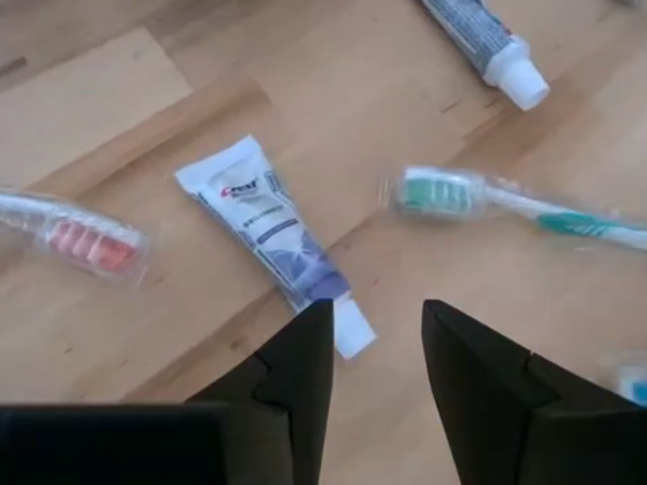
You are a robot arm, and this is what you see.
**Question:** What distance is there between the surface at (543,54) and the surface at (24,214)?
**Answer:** That's roughly 25.3 centimeters.

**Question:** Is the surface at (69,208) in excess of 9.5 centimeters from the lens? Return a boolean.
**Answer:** True

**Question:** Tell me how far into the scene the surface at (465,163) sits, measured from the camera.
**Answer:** It's about 20.6 centimeters away.

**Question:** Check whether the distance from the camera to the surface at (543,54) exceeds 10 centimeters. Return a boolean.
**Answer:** True

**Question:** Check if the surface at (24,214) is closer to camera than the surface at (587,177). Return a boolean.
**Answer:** True

